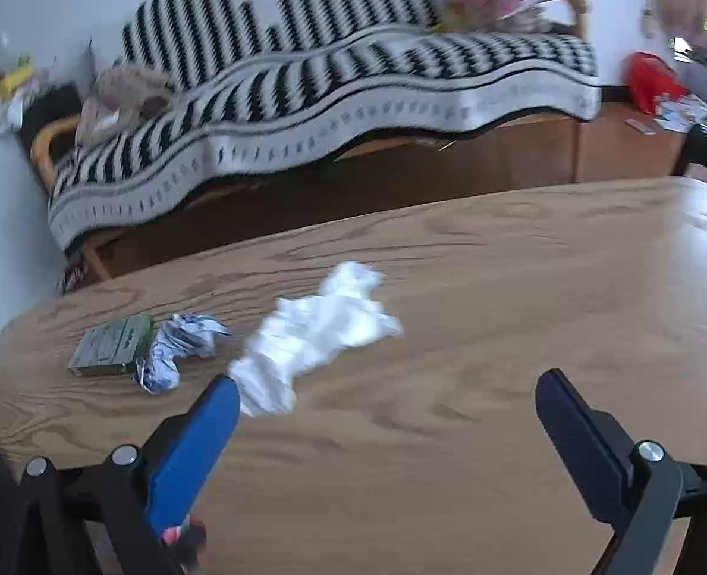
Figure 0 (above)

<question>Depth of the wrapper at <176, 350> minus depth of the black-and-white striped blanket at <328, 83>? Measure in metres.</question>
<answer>About -0.476 metres</answer>
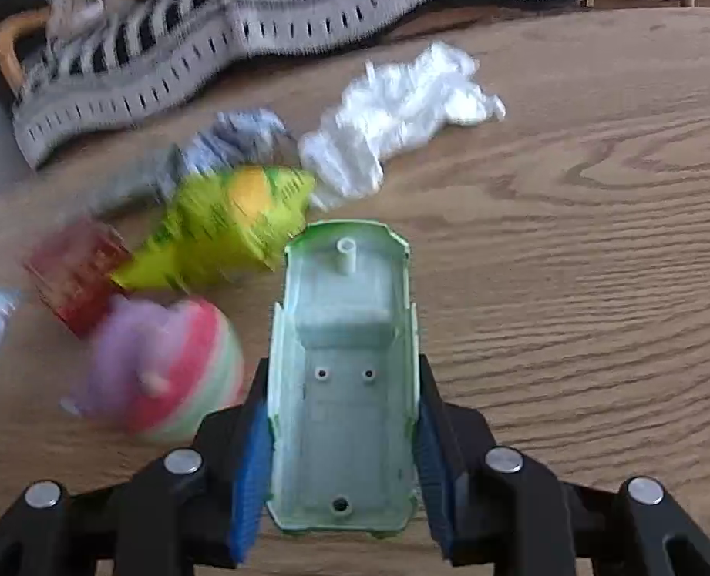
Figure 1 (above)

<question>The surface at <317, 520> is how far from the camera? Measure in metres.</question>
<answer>About 0.093 metres</answer>
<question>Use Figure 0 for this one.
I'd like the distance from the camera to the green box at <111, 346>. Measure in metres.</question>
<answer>About 0.294 metres</answer>
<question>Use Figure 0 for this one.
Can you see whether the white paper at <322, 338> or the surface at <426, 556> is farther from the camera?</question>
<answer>The white paper at <322, 338></answer>
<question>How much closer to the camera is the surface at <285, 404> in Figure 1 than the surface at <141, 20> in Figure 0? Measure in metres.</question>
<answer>0.835 metres</answer>
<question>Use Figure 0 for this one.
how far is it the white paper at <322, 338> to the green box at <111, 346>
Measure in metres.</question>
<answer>About 0.221 metres</answer>
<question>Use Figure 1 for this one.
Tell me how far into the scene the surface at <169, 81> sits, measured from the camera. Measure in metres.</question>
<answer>About 0.837 metres</answer>
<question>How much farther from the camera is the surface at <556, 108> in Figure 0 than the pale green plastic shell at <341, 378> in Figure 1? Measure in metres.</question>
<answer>0.671 metres</answer>
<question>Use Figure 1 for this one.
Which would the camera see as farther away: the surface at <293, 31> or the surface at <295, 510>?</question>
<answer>The surface at <293, 31></answer>
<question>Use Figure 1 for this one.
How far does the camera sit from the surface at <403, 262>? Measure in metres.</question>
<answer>About 0.127 metres</answer>
